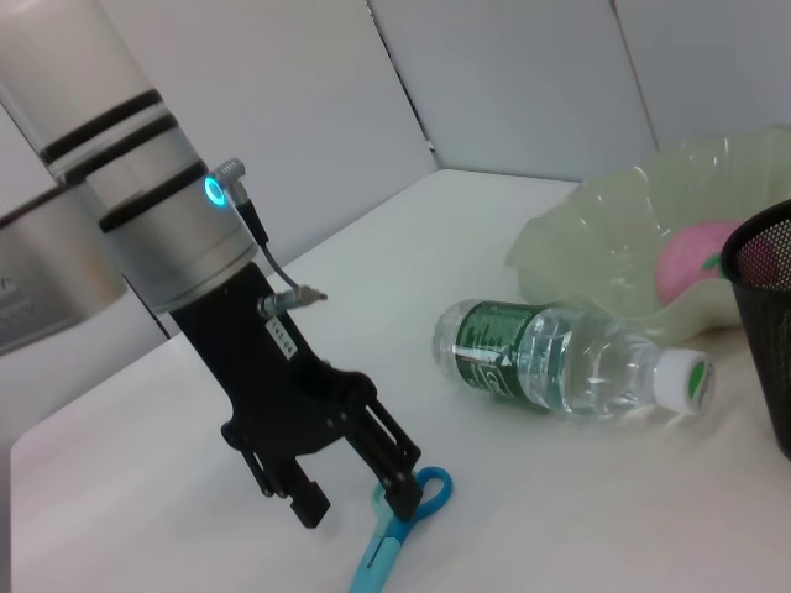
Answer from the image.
Edge to edge, how wide is the bottle at 569,363? [centimeters] Digits only.
6.1
